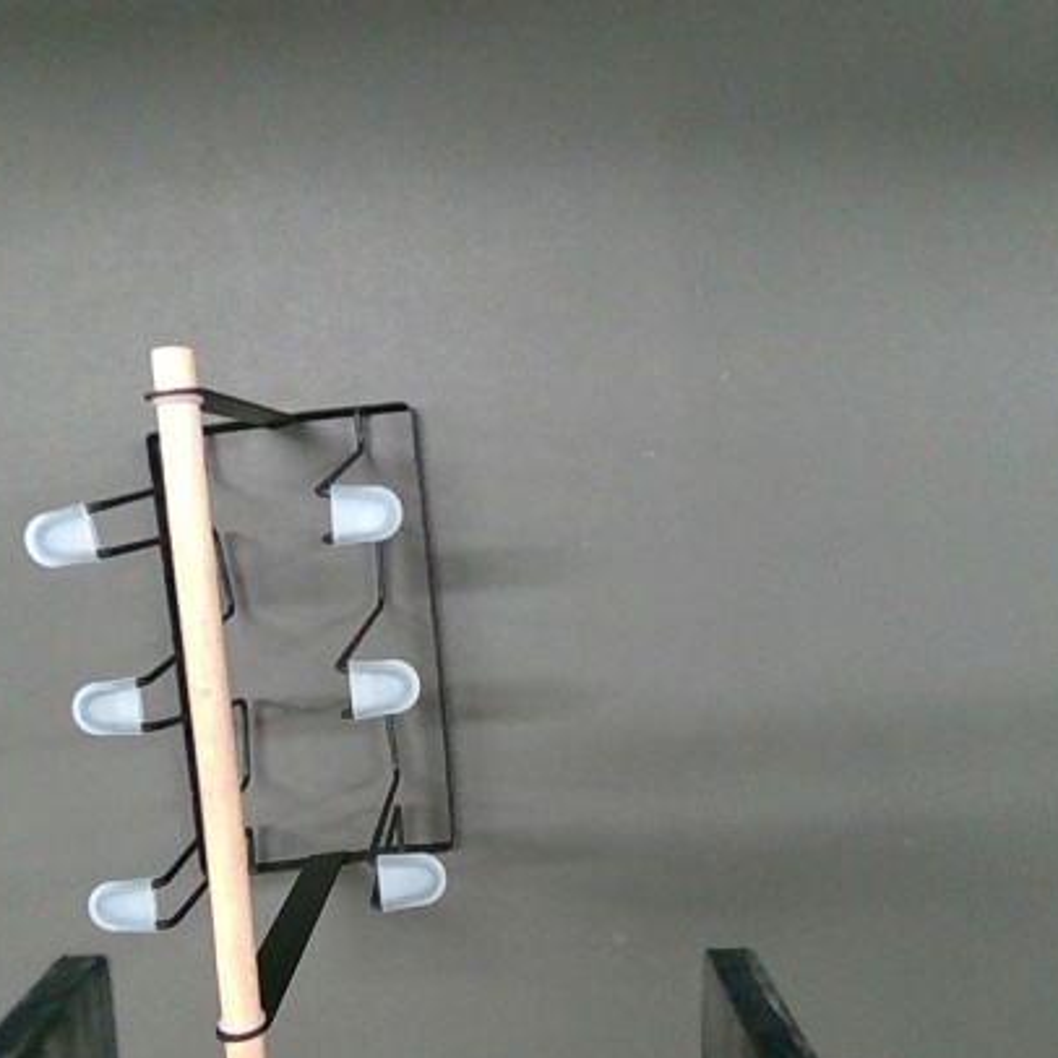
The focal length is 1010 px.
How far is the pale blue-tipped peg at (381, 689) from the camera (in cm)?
35.6
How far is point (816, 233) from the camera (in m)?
0.49
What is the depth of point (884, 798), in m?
0.52
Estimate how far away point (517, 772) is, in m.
0.52
